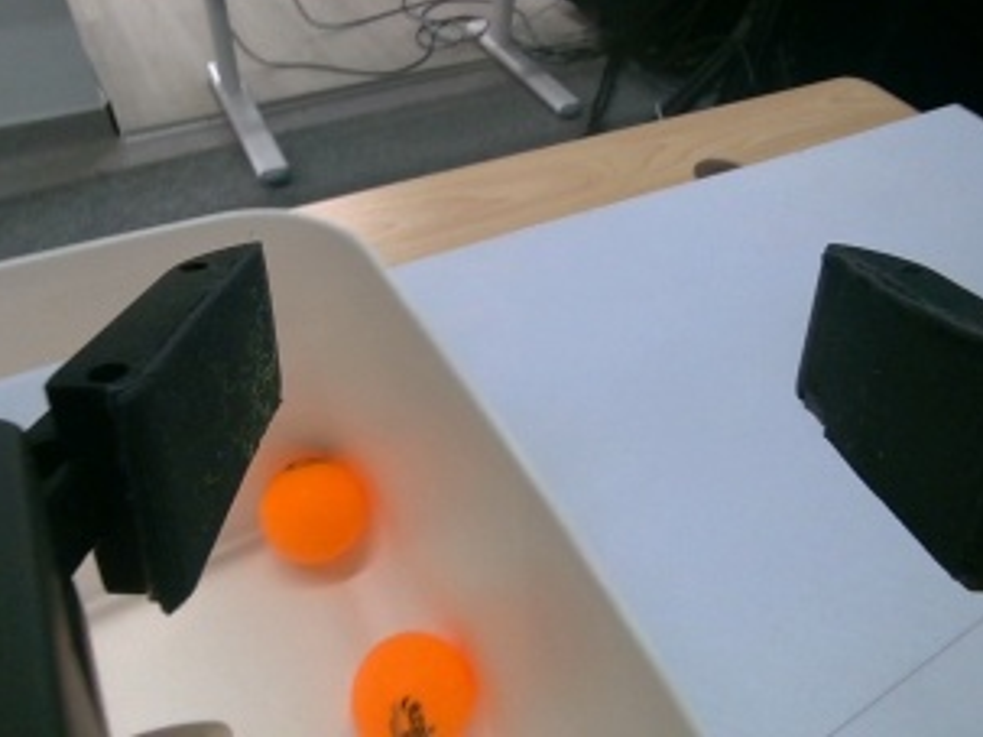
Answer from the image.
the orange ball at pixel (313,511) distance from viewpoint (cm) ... 26.7
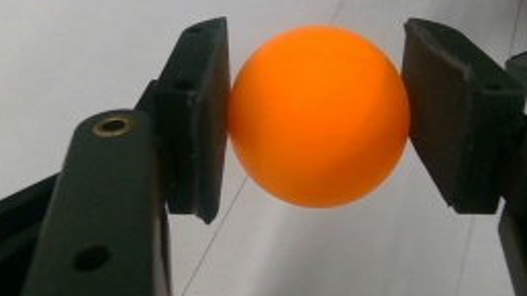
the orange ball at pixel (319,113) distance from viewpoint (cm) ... 9.8
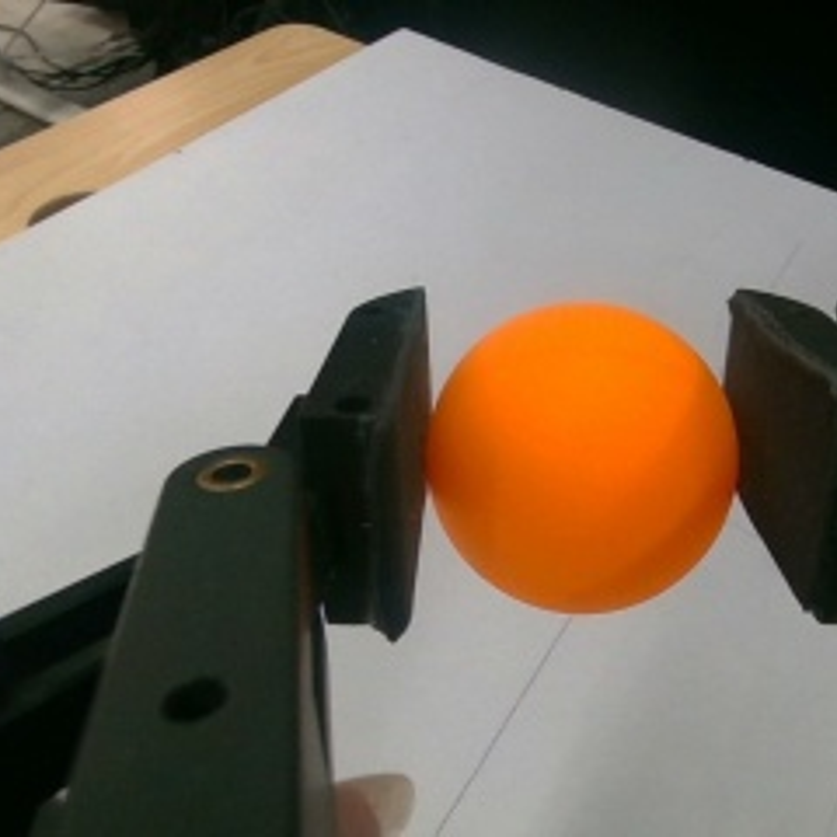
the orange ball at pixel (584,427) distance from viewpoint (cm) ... 9.9
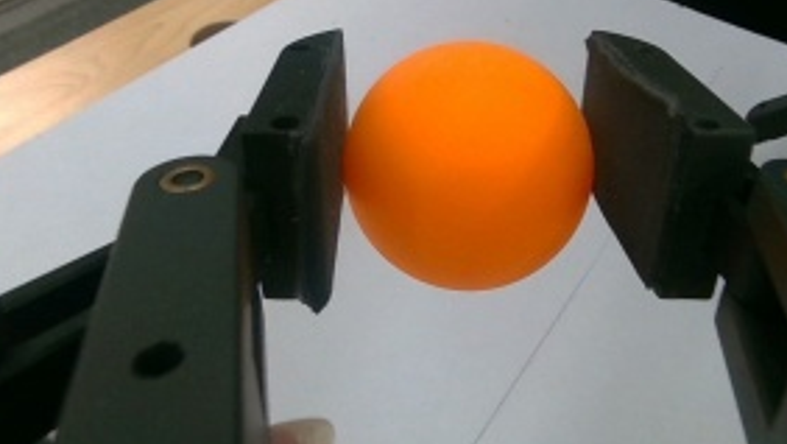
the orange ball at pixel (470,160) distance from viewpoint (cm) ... 9.9
